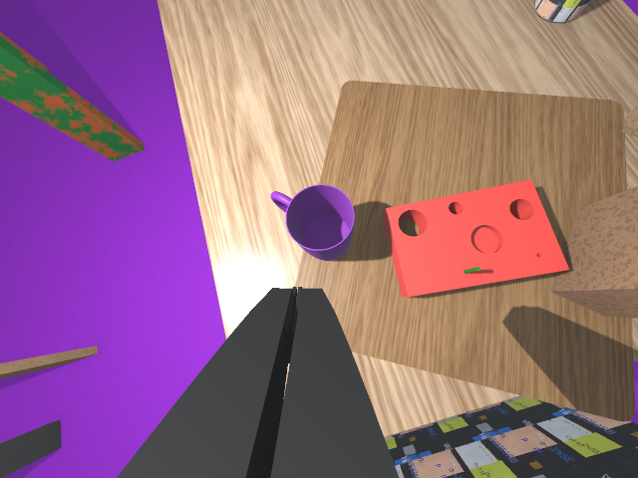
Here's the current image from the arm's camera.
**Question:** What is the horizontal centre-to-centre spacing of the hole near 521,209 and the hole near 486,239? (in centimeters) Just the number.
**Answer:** 6

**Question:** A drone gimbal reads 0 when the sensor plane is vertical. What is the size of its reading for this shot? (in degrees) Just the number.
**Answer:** 75

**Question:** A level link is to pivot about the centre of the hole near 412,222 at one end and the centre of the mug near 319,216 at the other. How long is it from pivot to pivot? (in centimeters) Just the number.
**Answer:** 11

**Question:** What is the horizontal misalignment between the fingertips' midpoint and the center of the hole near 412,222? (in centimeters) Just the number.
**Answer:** 13

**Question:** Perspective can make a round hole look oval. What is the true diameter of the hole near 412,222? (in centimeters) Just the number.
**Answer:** 3

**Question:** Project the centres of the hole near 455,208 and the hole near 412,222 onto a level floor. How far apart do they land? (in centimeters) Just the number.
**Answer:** 5

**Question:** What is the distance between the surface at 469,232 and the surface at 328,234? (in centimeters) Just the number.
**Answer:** 17

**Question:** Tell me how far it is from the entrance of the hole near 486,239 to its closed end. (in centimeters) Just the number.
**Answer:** 1

